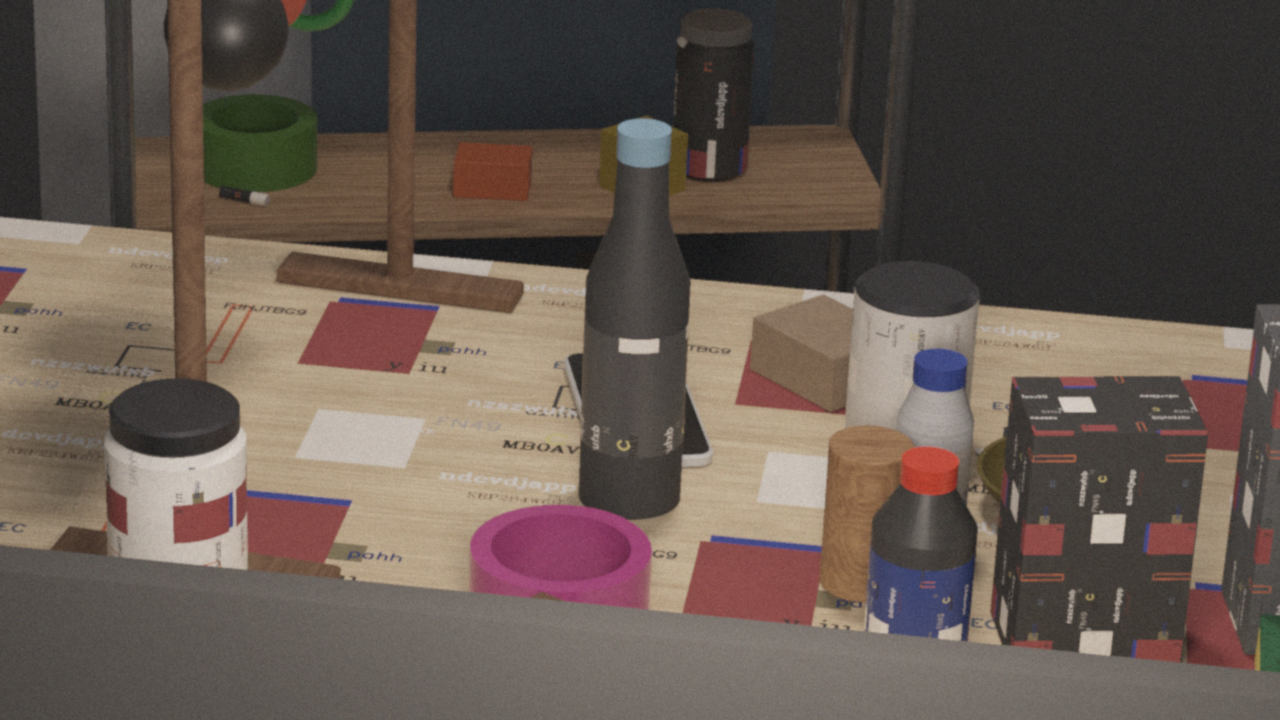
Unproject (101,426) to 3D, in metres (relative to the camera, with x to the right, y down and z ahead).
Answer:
(-0.324, 0.040, 2.117)

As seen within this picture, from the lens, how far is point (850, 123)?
125.92 inches

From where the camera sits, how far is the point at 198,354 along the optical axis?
189.1cm

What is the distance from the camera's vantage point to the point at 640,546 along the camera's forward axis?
1.906m

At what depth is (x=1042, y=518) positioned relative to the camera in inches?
72.95

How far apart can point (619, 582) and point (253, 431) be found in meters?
0.342

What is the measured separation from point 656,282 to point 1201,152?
8.623 ft

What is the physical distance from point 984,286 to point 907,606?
2271 millimetres

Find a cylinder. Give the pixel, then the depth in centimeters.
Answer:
[856,502], 193.2 centimeters

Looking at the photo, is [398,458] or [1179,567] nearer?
[1179,567]

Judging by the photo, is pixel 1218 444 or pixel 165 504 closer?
pixel 165 504

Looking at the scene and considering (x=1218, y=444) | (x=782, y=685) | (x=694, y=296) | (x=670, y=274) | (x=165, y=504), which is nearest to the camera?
(x=782, y=685)

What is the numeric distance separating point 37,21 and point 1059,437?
7.645 feet

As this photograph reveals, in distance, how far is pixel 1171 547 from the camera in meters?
1.867

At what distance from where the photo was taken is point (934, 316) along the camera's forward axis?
2053mm

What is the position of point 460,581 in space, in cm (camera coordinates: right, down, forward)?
(-10.0, 12.3, 196.2)

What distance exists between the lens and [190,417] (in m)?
1.831

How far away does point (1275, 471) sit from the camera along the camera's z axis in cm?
187.2
